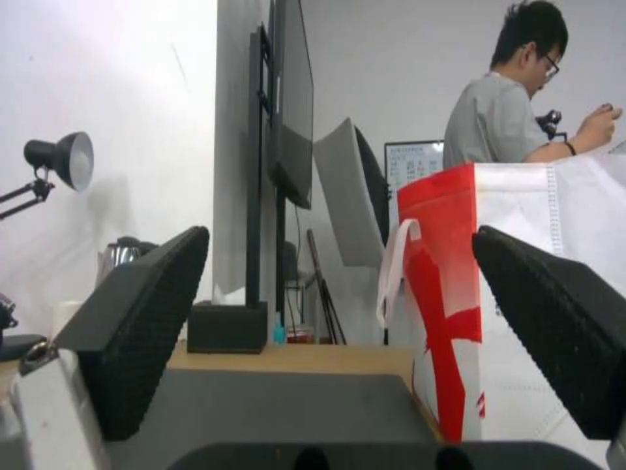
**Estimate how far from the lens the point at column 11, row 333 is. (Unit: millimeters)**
I'd estimate 1016 millimeters.

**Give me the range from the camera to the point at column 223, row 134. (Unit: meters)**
1.058 meters or so.

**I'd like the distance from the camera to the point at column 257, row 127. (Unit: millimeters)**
About 1113 millimeters.

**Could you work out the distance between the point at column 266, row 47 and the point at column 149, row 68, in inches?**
Around 15.7 inches.

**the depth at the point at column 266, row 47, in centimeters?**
The point at column 266, row 47 sits about 115.2 centimeters away.

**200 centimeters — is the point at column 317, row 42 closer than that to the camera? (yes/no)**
no

